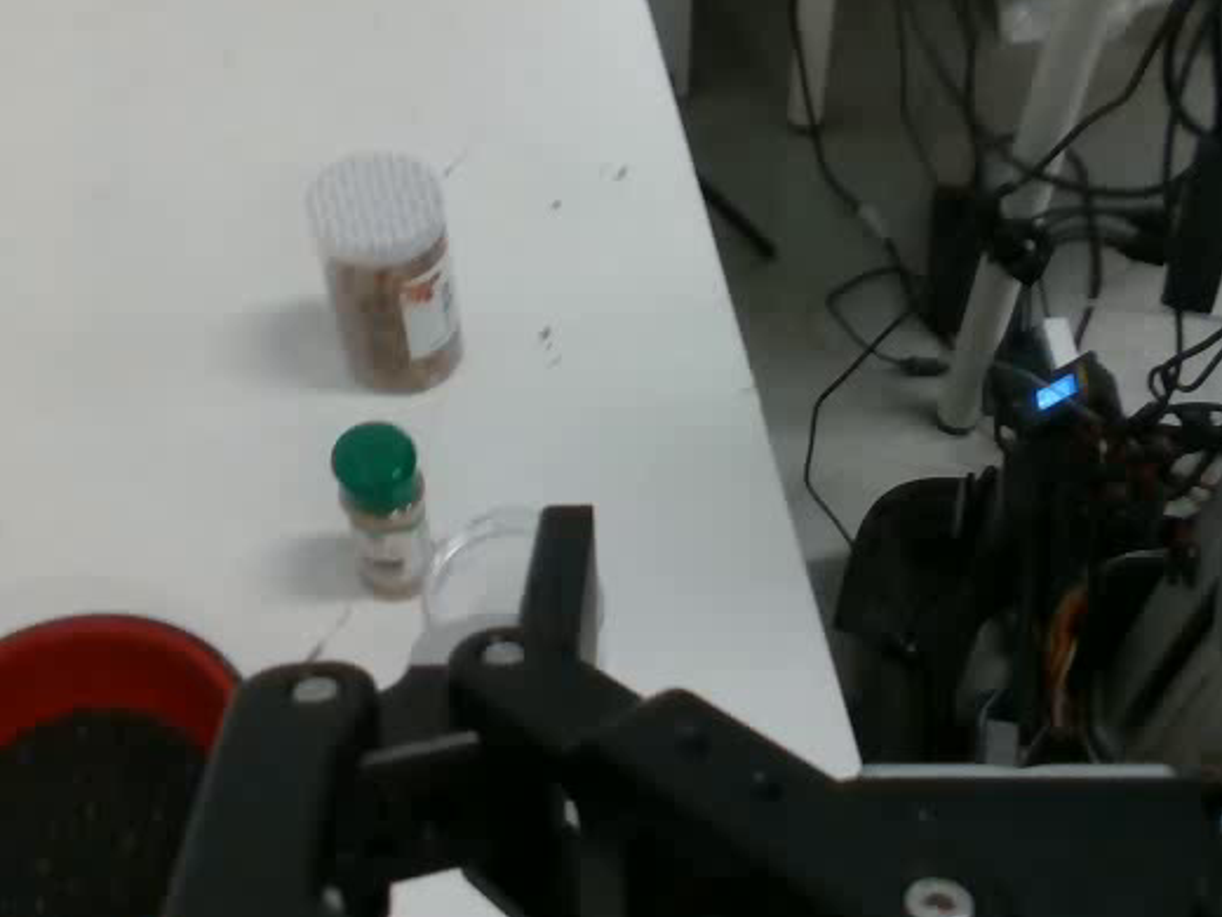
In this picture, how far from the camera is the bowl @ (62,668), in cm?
61.5 cm.

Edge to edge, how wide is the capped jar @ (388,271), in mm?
61 mm.

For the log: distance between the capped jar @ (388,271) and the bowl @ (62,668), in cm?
22.6 cm.

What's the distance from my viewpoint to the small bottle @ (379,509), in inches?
24.4 in.

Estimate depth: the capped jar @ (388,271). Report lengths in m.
0.679 m.

